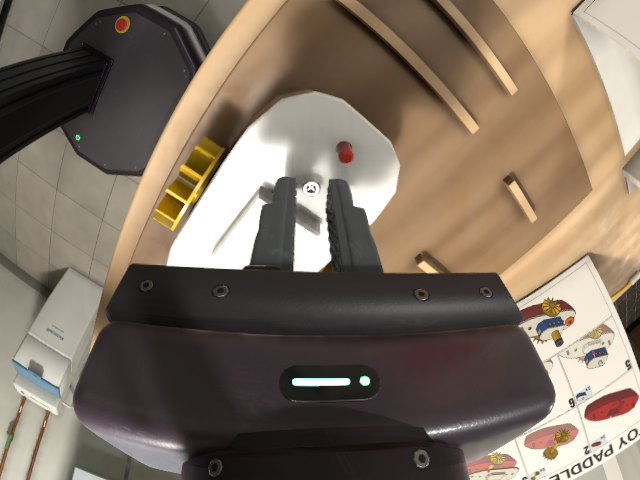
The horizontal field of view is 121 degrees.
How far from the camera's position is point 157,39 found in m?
0.564

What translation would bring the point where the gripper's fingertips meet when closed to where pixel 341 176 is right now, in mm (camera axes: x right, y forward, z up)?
(17, 9, 12)

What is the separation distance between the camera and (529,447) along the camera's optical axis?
284 mm

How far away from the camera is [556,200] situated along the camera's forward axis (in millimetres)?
243

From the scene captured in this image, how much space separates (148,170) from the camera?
0.753 ft

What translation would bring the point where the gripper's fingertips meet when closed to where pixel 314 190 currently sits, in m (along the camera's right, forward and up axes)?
(0.001, 0.010, 0.004)

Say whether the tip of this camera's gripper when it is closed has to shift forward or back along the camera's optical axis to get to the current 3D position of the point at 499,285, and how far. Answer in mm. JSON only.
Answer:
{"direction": "back", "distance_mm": 83}

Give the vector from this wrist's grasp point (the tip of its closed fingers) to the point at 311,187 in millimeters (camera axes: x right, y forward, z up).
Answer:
(0, 9, 5)

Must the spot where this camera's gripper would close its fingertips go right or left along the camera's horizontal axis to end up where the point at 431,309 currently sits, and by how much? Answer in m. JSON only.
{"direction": "right", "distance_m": 0.032}

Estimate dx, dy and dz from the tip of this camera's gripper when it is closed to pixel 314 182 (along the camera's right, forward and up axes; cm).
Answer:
(0.2, 0.4, 0.7)

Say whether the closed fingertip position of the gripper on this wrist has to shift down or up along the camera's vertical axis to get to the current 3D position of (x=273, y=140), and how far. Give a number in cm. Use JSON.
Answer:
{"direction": "up", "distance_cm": 2.9}

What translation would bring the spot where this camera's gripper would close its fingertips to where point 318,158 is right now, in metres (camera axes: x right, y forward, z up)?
(0.004, 0.002, 0.020)

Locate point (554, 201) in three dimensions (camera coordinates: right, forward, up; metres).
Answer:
(0.239, 0.244, 0.039)

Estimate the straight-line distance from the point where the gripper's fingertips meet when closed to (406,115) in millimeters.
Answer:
99

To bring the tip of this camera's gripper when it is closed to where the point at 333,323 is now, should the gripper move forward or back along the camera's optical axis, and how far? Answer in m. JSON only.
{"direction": "back", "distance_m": 0.096}

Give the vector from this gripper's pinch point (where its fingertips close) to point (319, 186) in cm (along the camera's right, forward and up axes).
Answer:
(0.4, 0.5, 0.5)

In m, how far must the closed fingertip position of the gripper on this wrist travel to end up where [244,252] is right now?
0.059
